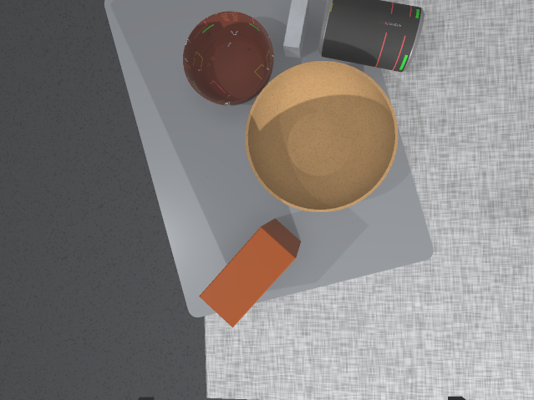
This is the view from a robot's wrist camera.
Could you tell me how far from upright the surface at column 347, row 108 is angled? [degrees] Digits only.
49
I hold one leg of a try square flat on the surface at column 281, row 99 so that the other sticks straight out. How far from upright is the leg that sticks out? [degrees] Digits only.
56
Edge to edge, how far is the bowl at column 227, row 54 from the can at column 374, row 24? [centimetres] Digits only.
6
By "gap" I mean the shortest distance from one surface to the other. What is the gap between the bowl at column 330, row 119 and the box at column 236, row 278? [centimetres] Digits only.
3
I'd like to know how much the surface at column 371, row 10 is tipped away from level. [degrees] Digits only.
18
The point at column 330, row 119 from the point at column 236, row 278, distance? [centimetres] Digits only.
25
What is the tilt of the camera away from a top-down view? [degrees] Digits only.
7
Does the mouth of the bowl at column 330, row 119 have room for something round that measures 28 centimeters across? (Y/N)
N
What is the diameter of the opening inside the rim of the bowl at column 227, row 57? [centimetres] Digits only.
11
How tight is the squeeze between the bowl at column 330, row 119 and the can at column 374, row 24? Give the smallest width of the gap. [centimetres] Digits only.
2
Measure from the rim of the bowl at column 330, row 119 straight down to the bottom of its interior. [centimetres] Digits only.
7
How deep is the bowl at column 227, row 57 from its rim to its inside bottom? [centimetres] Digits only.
5
